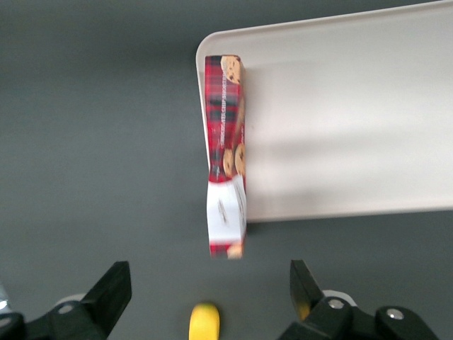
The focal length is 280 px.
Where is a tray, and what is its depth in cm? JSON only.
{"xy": [354, 113], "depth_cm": 36.0}
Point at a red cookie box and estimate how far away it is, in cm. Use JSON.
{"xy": [224, 151], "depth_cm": 29.0}
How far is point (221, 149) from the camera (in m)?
0.29
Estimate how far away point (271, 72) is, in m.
0.36
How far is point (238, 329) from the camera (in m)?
0.45
